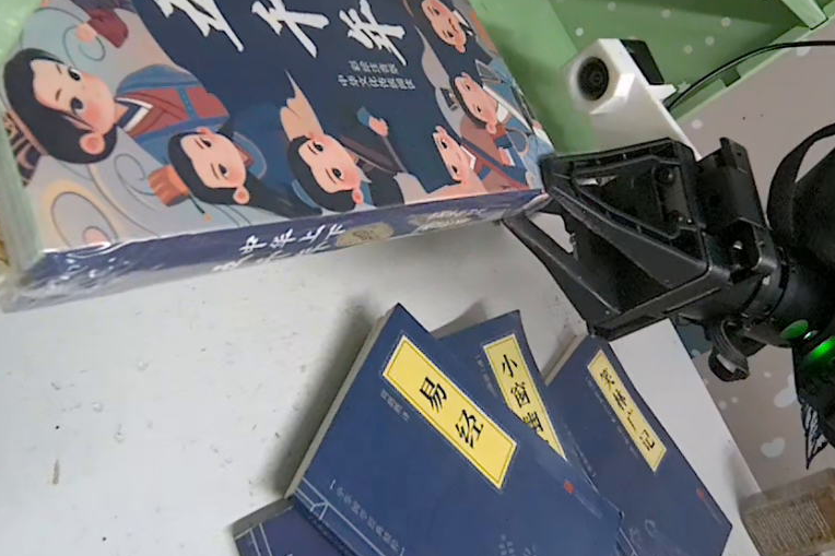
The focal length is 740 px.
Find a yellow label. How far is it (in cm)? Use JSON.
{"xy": [418, 378], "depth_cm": 41.5}
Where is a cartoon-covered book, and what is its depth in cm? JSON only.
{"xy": [249, 96], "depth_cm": 22.2}
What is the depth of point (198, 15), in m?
0.22
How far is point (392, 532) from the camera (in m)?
0.36
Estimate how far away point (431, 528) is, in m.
0.37
